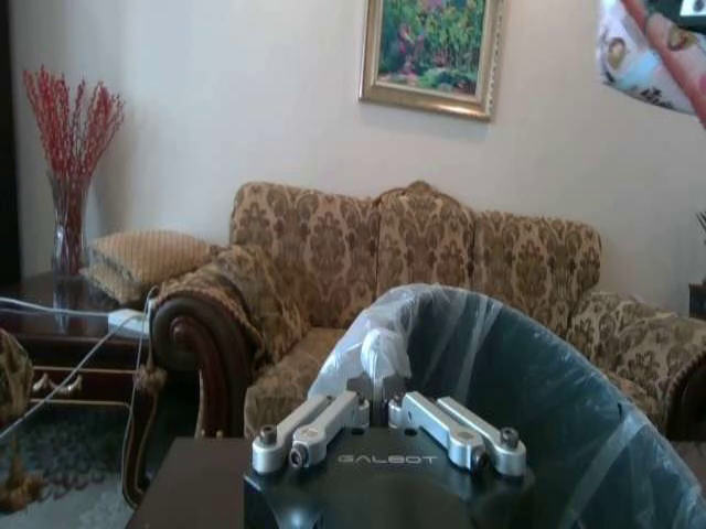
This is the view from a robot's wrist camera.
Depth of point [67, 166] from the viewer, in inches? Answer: Point [67, 166] sits 70.2 inches from the camera.
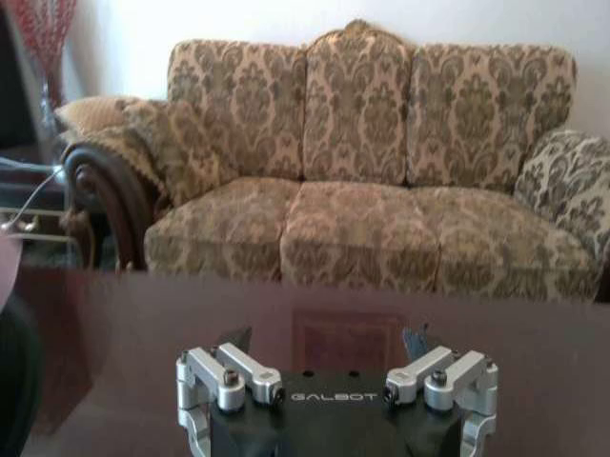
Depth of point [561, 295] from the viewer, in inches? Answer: Point [561, 295] sits 40.7 inches from the camera.
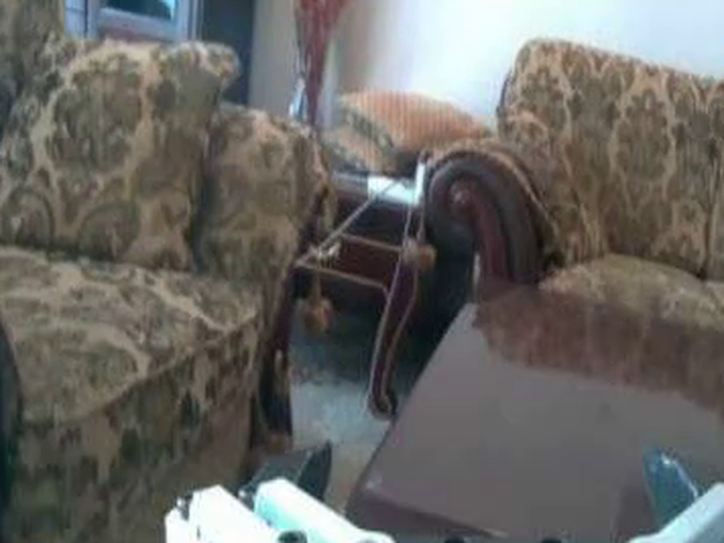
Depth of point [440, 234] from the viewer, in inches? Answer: Point [440, 234] sits 74.0 inches from the camera.
